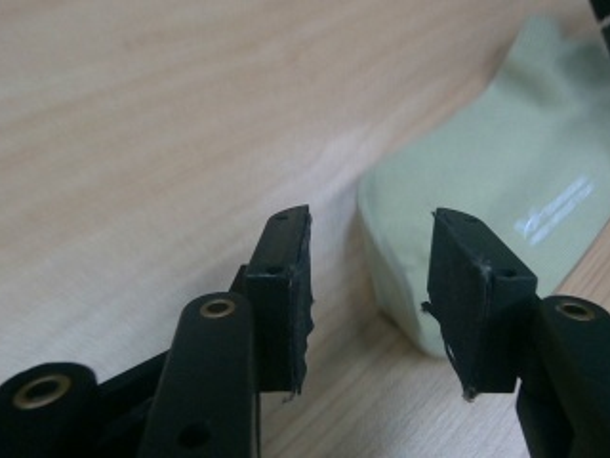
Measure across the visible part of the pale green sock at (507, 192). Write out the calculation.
Actual span ≈ 7.7 cm
Endpoints: (444, 125), (574, 264)
Span in the image = sqrt((574 - 444)^2 + (264 - 125)^2) = 190 px
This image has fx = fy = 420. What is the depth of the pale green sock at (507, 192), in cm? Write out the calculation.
Distance = focal length * actual span / span in the image = 420 * 7.7 / 190 = 17.0 cm
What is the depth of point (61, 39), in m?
0.177
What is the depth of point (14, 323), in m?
0.120
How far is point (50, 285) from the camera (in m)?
0.127
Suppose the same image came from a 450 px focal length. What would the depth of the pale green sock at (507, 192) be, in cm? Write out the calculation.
Distance = focal length * actual span / span in the image = 450 * 7.7 / 190 = 18.2 cm
